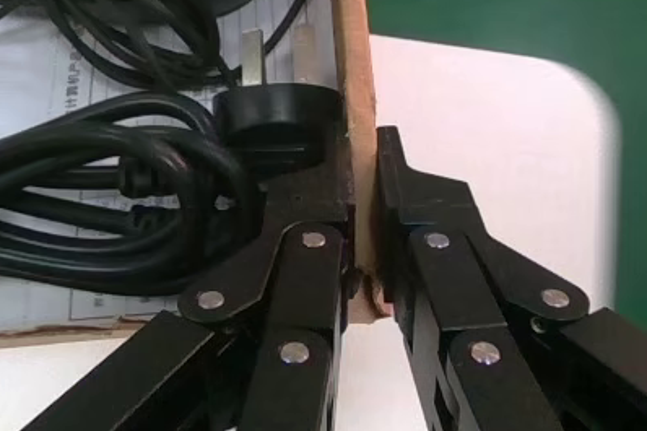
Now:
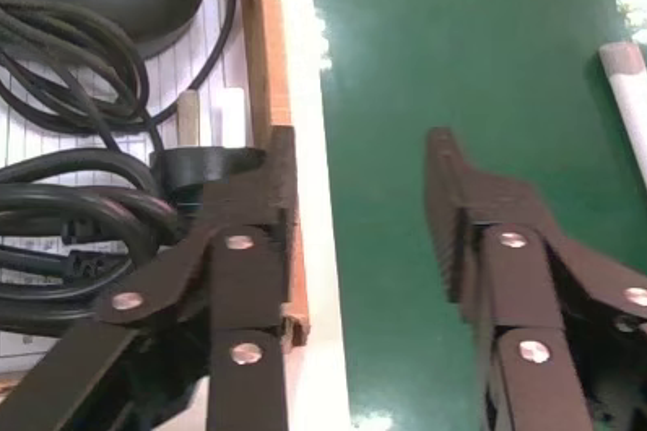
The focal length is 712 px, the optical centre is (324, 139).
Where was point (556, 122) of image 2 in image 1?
out of view
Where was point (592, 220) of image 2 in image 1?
out of view
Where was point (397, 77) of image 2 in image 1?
[619, 208]
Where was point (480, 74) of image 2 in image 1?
out of view
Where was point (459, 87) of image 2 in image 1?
out of view
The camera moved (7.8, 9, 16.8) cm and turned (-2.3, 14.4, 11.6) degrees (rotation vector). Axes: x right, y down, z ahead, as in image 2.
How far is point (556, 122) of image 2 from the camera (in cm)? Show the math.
Same point in image 1: out of view, so can't triangulate
Depth ≈ 106.7 cm
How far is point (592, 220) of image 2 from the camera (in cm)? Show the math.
Same point in image 1: out of view, so can't triangulate
Depth ≈ 102.1 cm
